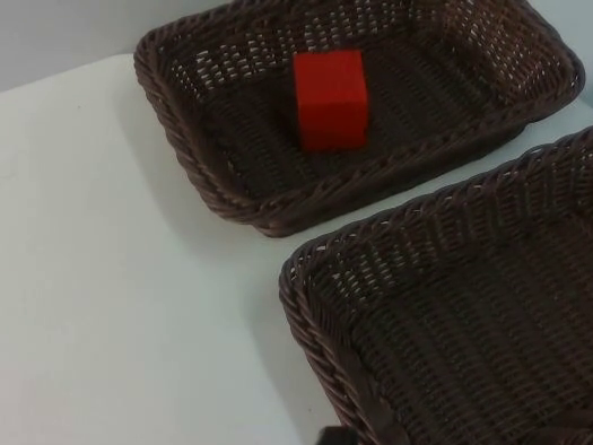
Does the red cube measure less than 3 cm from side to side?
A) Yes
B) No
B) No
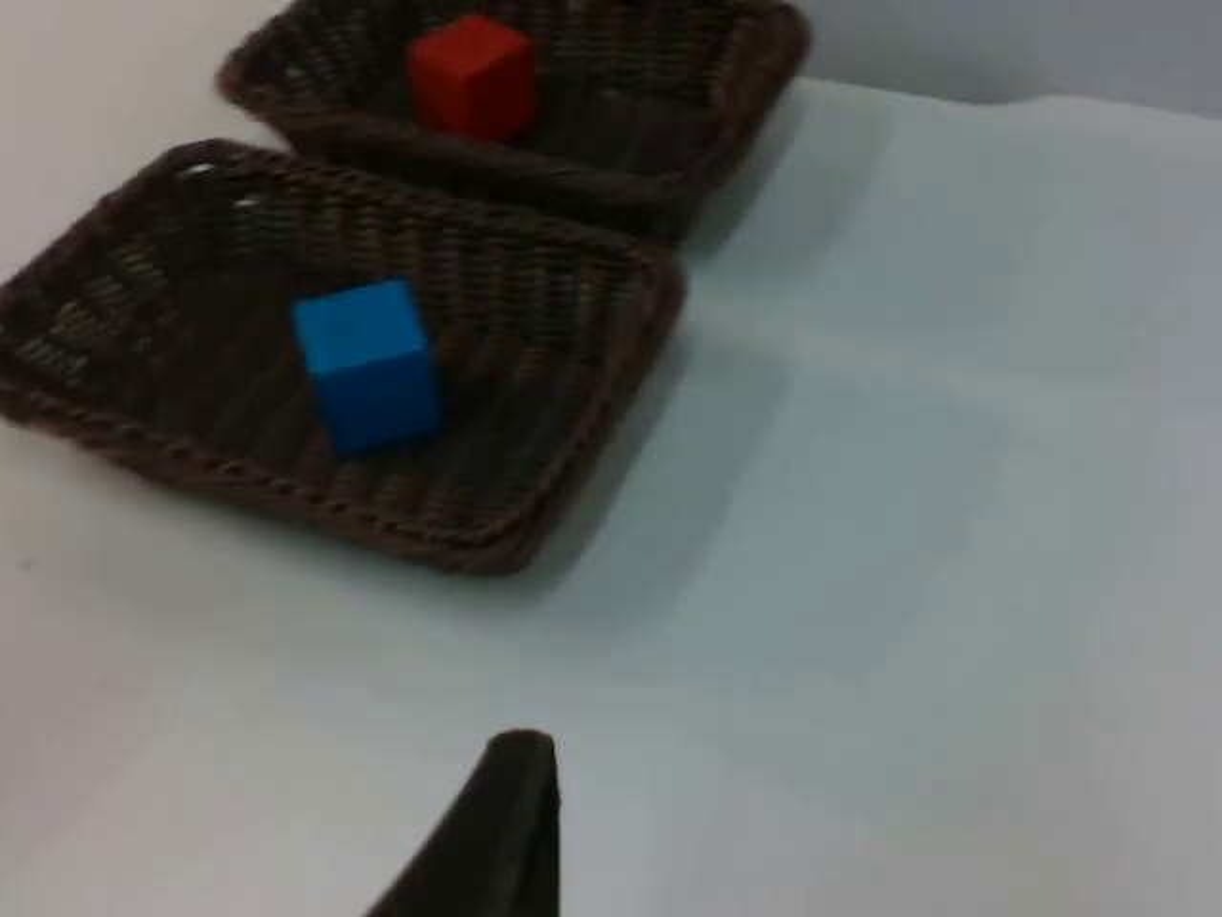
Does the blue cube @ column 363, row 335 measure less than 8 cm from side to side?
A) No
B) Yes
B) Yes
